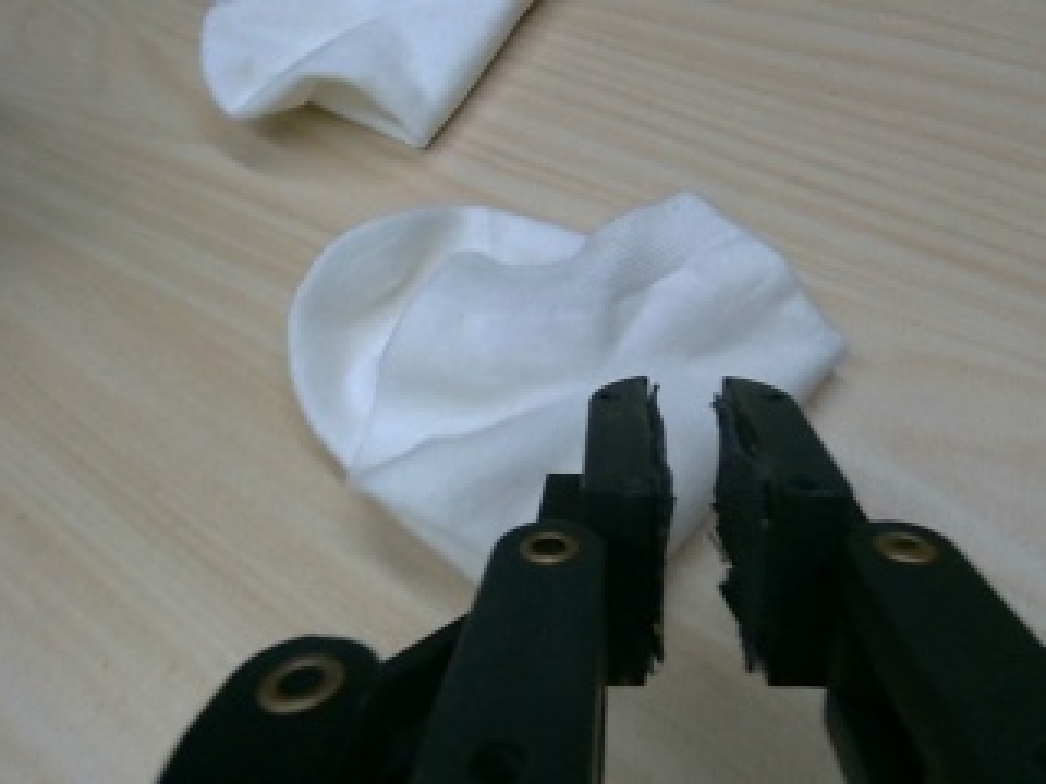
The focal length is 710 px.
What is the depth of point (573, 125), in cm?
19.7
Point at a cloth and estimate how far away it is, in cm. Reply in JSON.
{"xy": [478, 315], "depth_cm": 13.1}
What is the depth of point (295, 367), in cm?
15.3
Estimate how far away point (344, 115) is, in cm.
20.5
